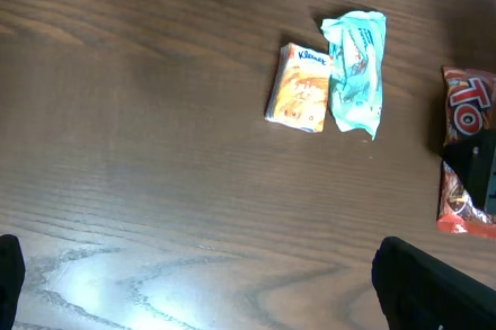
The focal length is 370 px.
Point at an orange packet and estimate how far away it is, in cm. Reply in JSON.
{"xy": [299, 98], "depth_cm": 33.3}
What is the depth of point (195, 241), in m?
0.346
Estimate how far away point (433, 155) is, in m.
0.385
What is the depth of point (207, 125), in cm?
35.4
